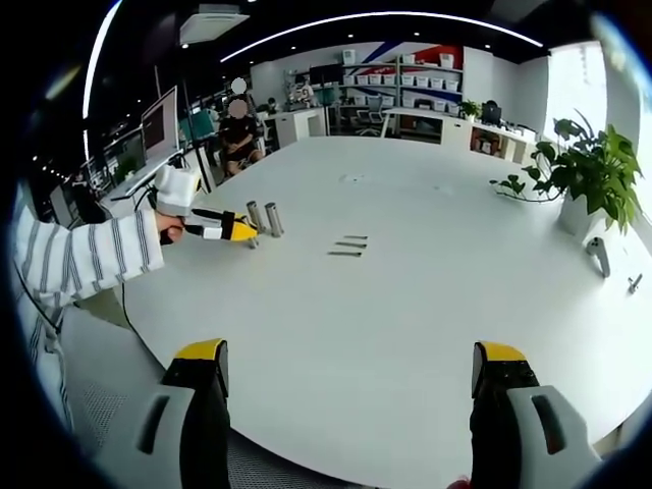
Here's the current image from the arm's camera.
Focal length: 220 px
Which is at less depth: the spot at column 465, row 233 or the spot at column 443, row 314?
The spot at column 443, row 314 is nearer the lens.
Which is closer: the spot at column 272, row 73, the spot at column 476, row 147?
Should be the spot at column 476, row 147.
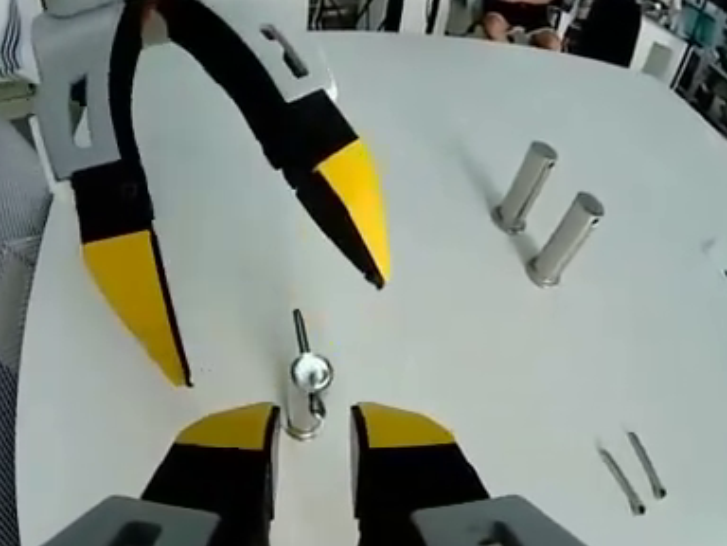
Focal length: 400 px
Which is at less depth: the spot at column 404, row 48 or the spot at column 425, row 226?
The spot at column 425, row 226 is nearer the lens.
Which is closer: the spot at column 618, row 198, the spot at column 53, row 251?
Should be the spot at column 53, row 251.
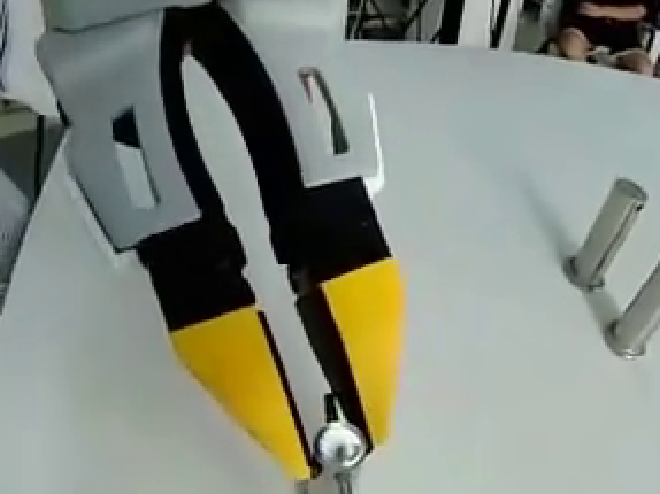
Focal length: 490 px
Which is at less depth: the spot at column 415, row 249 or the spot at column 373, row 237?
The spot at column 373, row 237 is nearer the lens.
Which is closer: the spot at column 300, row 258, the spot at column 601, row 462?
Should be the spot at column 300, row 258.
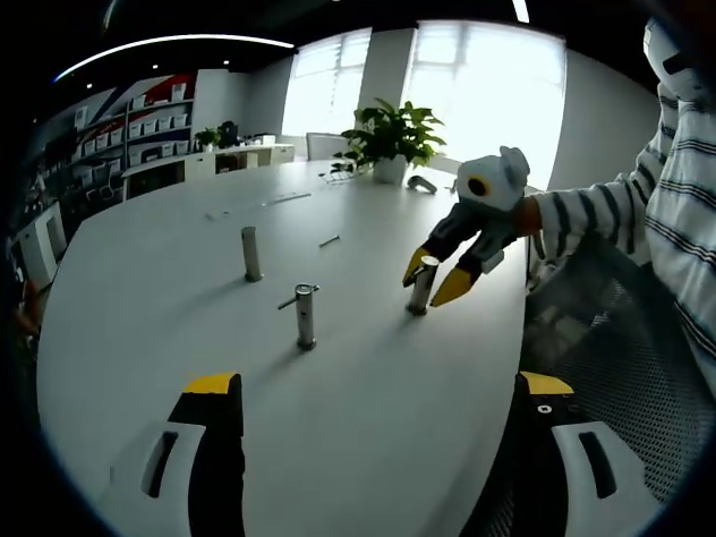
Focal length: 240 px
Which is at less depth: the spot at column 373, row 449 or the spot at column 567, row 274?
The spot at column 373, row 449 is nearer the lens.
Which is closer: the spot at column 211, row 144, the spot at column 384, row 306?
Should be the spot at column 384, row 306.
